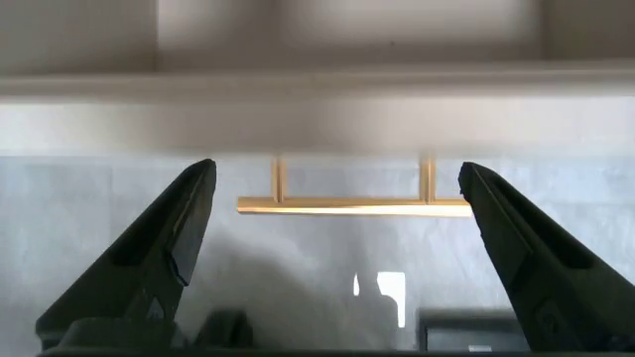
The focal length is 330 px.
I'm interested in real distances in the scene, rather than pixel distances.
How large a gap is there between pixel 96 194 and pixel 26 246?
0.20 m

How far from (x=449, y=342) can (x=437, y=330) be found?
0.119ft

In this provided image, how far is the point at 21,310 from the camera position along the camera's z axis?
0.73 metres

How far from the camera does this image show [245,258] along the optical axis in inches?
27.02

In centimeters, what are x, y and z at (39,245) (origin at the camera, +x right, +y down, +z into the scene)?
(-62.8, 15.6, 73.0)

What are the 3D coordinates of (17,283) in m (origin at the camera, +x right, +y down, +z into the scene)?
(-0.679, 0.242, 0.733)

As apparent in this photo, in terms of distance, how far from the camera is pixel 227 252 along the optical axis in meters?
0.69

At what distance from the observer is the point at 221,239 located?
69.3 centimetres

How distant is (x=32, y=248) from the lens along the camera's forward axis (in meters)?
0.73

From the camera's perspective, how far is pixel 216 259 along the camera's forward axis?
69.4cm

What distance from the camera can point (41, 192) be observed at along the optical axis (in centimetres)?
73.3

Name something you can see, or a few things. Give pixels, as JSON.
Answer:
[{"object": "handle", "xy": [353, 206]}]

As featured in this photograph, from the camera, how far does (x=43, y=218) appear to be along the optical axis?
731 millimetres

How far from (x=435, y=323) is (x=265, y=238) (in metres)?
0.39

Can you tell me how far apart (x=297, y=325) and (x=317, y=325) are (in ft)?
0.15
